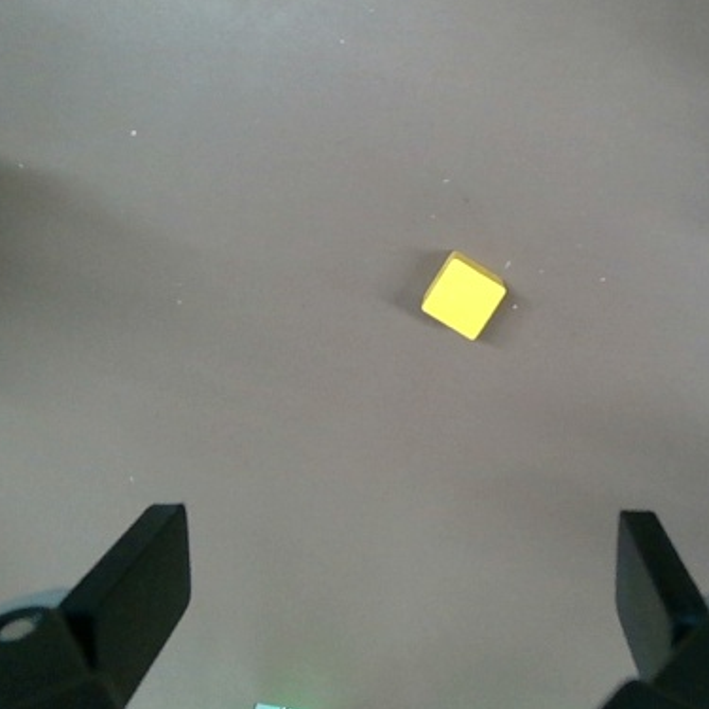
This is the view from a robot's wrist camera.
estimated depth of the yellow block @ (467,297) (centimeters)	57.8
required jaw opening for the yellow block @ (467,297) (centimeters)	5.7
